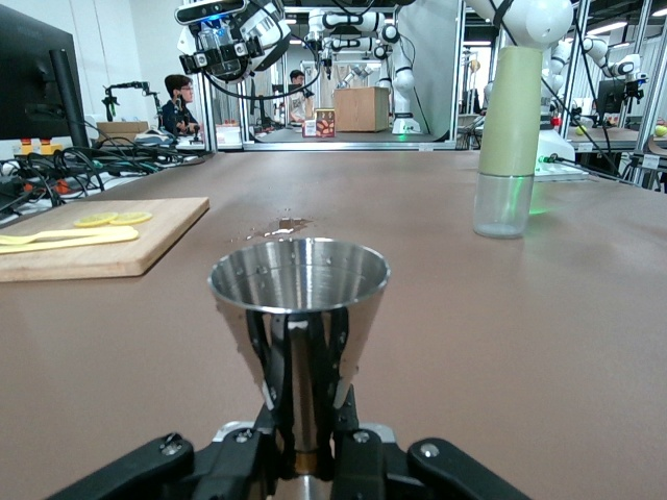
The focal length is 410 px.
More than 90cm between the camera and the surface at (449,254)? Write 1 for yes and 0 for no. 0
